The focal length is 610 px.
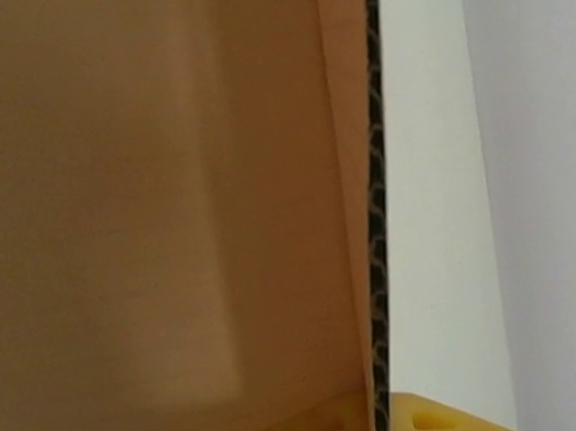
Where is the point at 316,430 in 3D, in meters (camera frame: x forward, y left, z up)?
(0.079, -0.004, -0.028)

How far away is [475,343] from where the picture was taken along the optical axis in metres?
0.44

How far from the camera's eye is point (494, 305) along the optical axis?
19.40 inches

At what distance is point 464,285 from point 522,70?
6.38 inches

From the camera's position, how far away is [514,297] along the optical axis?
50.8 centimetres

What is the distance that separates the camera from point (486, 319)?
465 mm

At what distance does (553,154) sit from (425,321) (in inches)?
7.37

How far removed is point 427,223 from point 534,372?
271 mm

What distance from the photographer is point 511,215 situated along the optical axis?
1.560ft

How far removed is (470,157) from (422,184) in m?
0.11

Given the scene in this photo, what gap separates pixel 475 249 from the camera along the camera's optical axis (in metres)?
0.44

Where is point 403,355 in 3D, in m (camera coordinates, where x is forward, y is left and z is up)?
(0.315, -0.061, -0.073)

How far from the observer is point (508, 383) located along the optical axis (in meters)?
0.54

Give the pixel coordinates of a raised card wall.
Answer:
(103, 131)

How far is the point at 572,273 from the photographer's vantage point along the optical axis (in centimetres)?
47.3
